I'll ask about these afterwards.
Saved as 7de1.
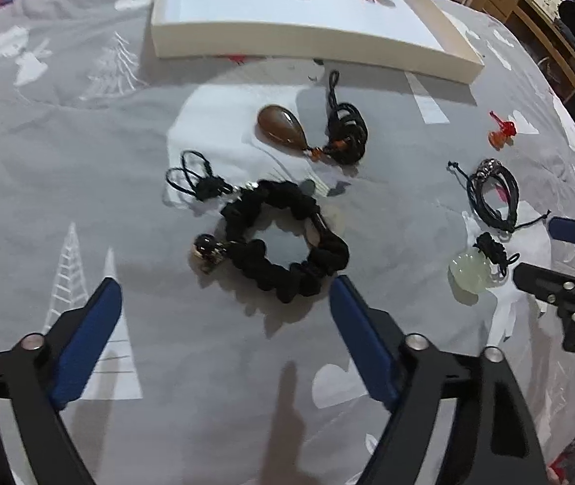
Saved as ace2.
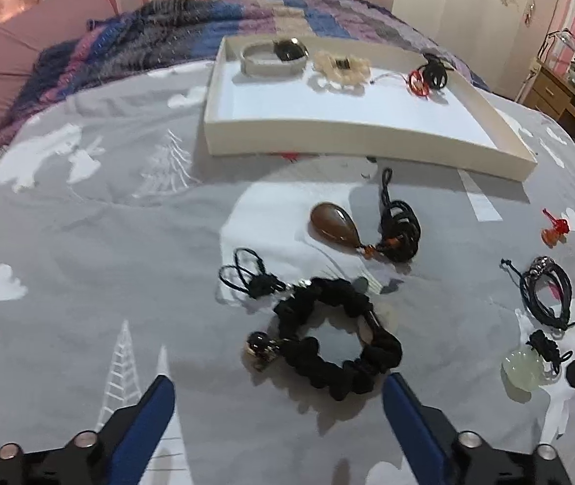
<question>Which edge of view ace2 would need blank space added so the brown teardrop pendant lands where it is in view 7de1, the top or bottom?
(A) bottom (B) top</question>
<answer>(A) bottom</answer>
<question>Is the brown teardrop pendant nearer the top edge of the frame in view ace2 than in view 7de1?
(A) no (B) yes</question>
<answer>(A) no</answer>
